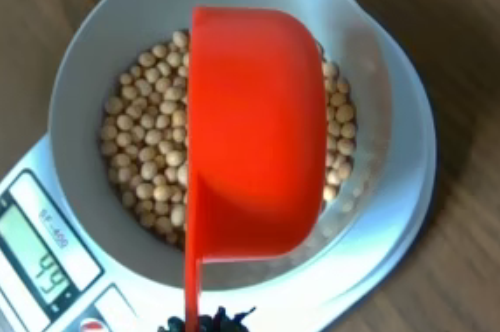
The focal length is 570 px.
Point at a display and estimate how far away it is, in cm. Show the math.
Pixel: (46, 276)
Edges: (2, 215), (59, 295)
Apparent size = sqrt((59 - 2)^2 + (295 - 215)^2) = 98 px
True size: about 5.1 cm
Depth = focal length * true size / apparent size = 570 * 5.1 / 98 = 29.7 cm
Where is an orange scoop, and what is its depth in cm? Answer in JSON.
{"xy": [256, 81], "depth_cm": 11.7}
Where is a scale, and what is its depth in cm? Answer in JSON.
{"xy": [84, 311], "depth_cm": 26.8}
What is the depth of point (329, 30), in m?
0.202
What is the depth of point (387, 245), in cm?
21.2
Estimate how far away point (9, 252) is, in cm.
28.8
